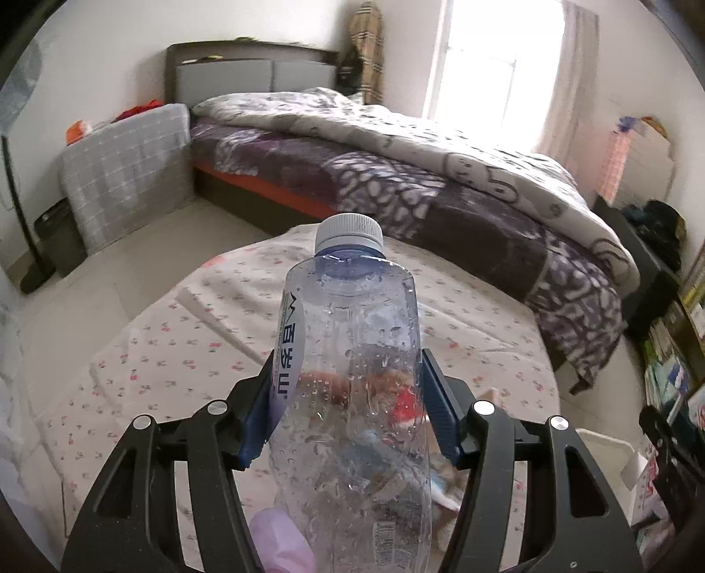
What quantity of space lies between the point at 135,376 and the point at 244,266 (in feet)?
0.851

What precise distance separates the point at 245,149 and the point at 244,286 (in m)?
0.668

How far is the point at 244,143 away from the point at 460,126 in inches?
85.49

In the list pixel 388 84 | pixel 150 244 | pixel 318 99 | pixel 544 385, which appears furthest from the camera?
pixel 388 84

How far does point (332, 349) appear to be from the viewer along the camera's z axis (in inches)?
3.61

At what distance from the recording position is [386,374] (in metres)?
0.090

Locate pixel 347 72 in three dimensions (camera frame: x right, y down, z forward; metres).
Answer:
(-0.042, -1.890, 1.818)

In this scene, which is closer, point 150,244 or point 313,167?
point 313,167

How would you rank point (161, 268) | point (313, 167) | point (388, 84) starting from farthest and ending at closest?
1. point (388, 84)
2. point (161, 268)
3. point (313, 167)

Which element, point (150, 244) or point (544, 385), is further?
point (150, 244)

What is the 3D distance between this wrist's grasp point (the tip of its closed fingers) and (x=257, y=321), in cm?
25.8

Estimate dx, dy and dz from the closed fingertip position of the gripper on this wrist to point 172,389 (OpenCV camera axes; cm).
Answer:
(-21.8, 8.7, 12.8)

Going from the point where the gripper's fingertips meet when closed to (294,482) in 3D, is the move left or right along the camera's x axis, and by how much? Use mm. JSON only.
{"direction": "left", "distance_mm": 19}

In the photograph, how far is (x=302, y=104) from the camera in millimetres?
1421

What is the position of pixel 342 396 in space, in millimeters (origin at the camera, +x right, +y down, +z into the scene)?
(-3, 35, 83)

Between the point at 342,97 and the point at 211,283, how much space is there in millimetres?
1903

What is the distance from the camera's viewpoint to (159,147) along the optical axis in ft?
2.818

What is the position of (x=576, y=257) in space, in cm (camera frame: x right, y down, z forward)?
(49.1, -6.8, 44.3)

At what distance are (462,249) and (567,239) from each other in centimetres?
28.3

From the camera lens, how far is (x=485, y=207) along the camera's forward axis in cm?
53.0

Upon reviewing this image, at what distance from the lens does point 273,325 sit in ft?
1.155

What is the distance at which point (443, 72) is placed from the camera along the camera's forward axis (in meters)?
1.838

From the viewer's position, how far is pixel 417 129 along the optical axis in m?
1.140

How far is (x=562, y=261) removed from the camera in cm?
43.0

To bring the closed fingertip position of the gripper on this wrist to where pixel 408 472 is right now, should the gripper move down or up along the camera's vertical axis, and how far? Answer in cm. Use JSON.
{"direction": "down", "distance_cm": 2.7}

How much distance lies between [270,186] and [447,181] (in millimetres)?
523

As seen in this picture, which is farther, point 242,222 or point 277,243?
point 242,222
